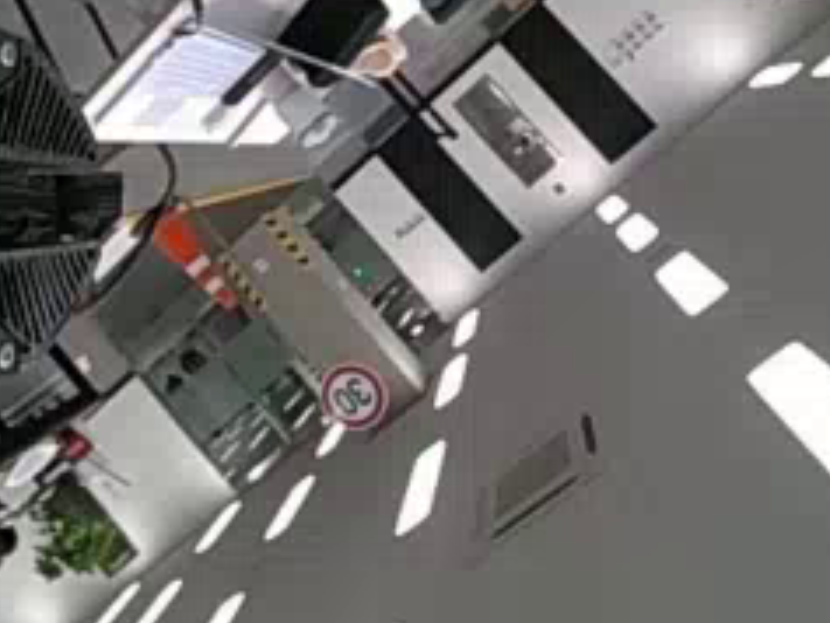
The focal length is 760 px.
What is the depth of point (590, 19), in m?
9.39
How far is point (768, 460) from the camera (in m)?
2.80
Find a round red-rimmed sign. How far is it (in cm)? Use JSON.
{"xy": [355, 390], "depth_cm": 499.6}
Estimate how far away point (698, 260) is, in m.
5.22
